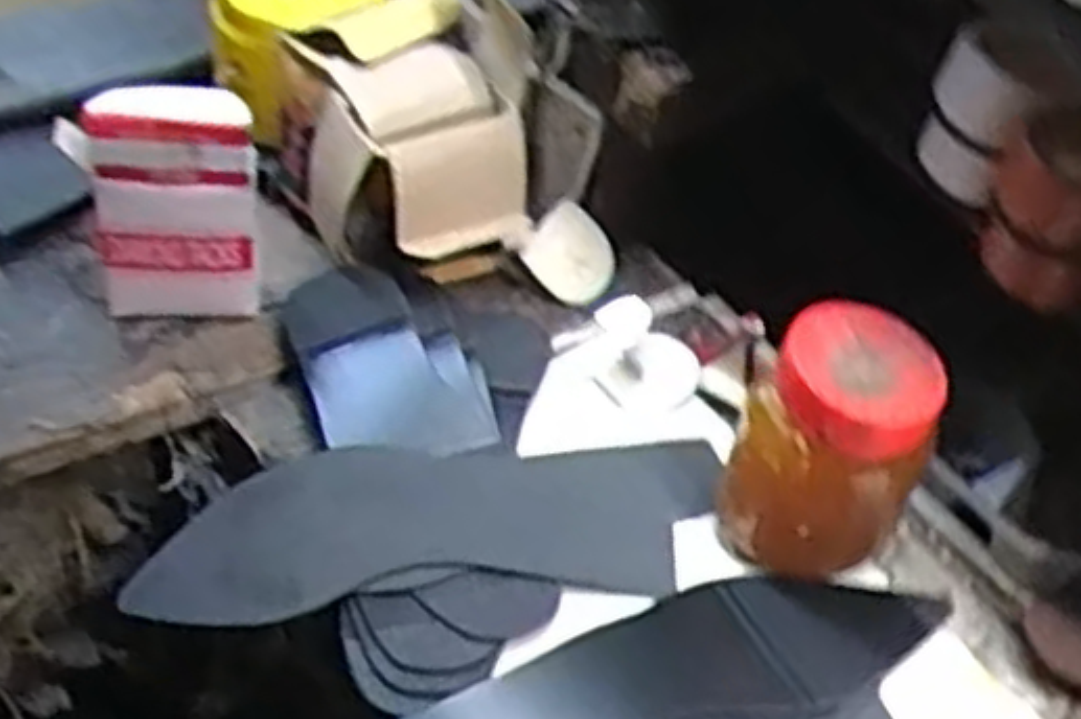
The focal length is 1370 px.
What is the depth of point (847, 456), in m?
0.570
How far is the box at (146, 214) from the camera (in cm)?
67.0
